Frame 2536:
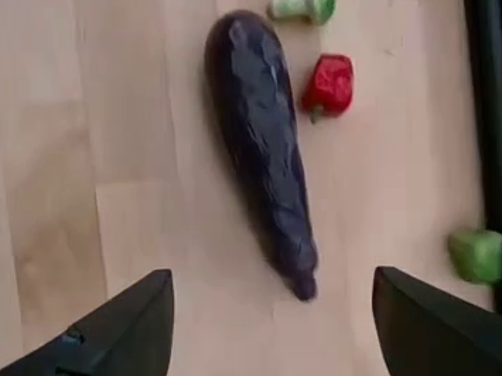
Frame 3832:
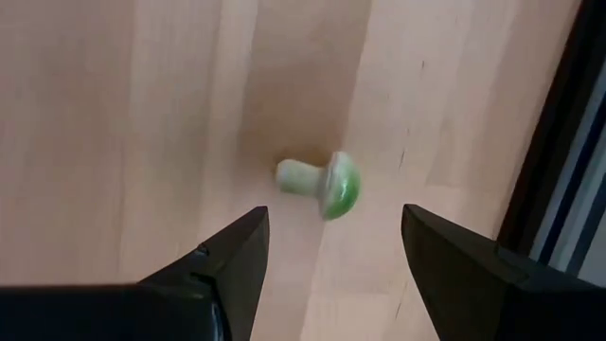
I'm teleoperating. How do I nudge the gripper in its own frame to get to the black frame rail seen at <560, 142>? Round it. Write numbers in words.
Right: five inches, up: one inch, forward: two inches.
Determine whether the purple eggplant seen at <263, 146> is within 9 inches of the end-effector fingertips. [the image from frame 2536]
Yes.
